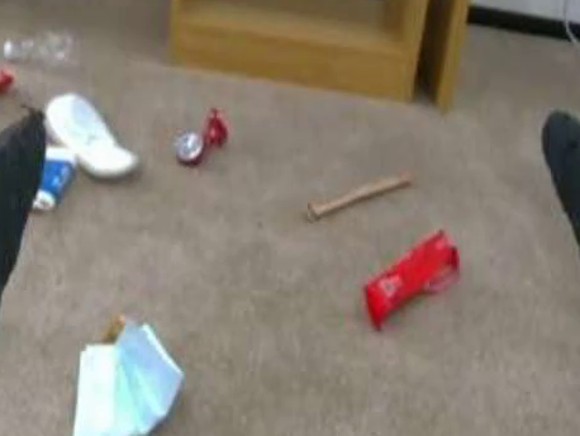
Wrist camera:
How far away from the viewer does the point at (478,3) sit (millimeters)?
2048 millimeters

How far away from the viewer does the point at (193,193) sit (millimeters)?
1046 millimeters

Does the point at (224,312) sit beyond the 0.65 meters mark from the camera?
Yep

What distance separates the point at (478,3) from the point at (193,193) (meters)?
1.383 meters

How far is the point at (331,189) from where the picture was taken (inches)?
44.4 inches

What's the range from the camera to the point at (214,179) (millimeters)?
1091 millimeters

